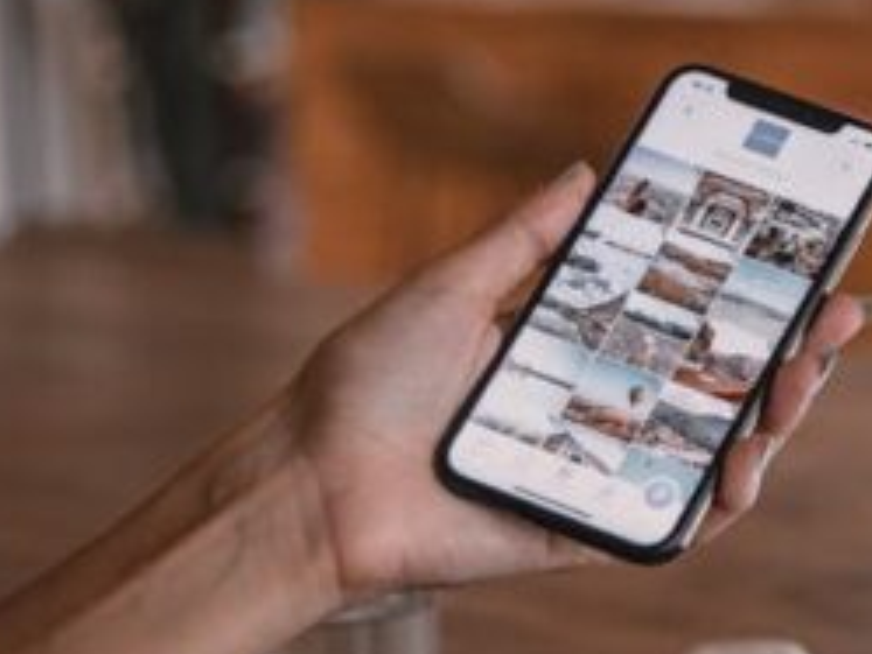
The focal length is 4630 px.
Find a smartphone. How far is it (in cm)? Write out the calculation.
Location: (670, 313)
Endpoints: (530, 515), (814, 103)
Apparent span = √((814 − 530)² + (515 − 103)²) = 500 px
Real span ≈ 13.7 cm
Depth = focal length × real span ÷ apparent span = 4630 × 13.7 ÷ 500 = 126.9 cm
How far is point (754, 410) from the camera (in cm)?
125.7
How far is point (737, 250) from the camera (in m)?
1.27
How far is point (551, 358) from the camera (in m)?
1.27
